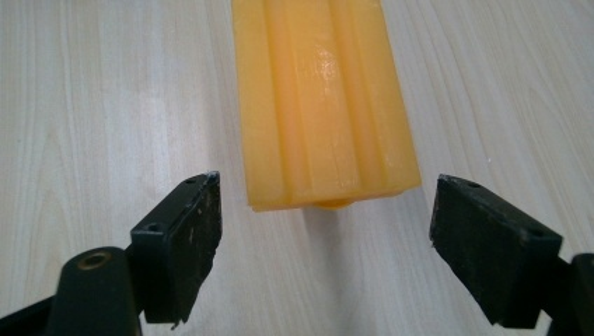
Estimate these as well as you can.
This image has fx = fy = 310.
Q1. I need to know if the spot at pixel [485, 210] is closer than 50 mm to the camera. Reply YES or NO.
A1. NO

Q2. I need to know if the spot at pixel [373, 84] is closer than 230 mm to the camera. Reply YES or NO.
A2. YES

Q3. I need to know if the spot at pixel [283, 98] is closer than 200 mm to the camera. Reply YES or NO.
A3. YES

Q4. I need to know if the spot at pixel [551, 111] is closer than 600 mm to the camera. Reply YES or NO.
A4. YES

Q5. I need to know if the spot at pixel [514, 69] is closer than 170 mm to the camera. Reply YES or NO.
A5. NO

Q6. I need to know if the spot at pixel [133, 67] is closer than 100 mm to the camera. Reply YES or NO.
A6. NO

